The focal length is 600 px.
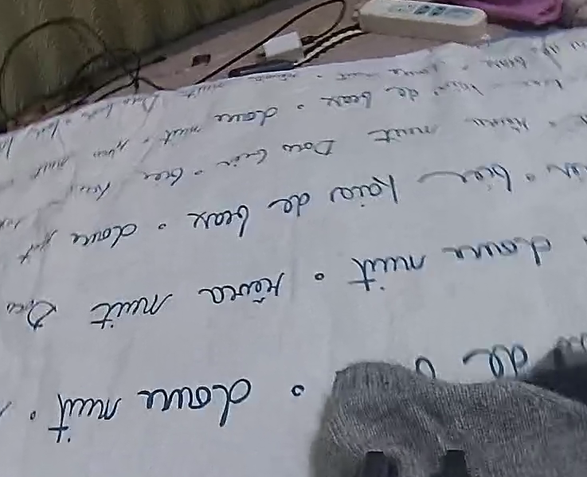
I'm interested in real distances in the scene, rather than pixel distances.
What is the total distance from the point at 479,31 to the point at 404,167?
1.429ft

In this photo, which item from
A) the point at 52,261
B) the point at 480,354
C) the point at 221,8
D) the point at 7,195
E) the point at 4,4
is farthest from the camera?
the point at 221,8

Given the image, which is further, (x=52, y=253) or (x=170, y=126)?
(x=170, y=126)

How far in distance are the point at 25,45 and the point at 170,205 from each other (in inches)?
23.85

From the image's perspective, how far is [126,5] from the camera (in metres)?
0.882

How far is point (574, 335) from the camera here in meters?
0.207

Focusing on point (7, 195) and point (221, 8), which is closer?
point (7, 195)

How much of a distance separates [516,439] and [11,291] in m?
0.299

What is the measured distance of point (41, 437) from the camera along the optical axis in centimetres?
22.9

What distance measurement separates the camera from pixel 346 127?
39.7 cm

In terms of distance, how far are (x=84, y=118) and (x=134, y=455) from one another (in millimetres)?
394

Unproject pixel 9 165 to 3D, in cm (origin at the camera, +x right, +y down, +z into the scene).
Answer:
(-26.5, -7.4, 50.6)

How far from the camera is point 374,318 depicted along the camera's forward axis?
0.242 meters

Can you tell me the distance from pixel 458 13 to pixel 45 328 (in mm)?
633

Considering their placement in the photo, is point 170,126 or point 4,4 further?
point 4,4

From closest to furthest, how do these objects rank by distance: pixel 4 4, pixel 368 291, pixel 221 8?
1. pixel 368 291
2. pixel 4 4
3. pixel 221 8

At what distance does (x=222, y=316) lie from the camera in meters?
0.267

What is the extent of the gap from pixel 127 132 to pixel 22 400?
0.281 meters

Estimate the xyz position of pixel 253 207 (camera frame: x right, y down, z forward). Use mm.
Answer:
(-23, -18, 336)

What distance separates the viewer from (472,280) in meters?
0.247

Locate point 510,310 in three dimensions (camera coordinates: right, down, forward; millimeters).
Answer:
(87, 28, 227)

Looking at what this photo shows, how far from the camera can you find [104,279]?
0.314 m

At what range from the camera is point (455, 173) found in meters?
0.320
